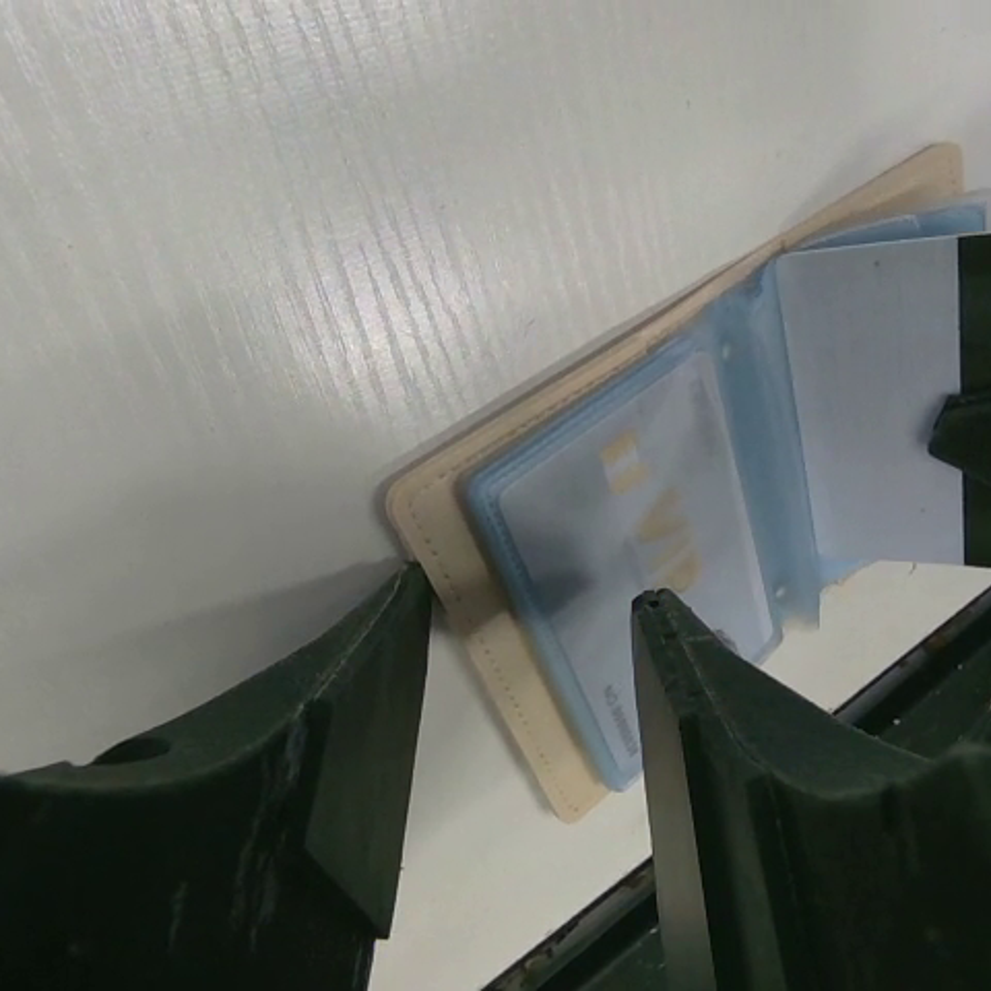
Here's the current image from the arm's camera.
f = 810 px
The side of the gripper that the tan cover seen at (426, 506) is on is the left.
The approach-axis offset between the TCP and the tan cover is 1.1cm.
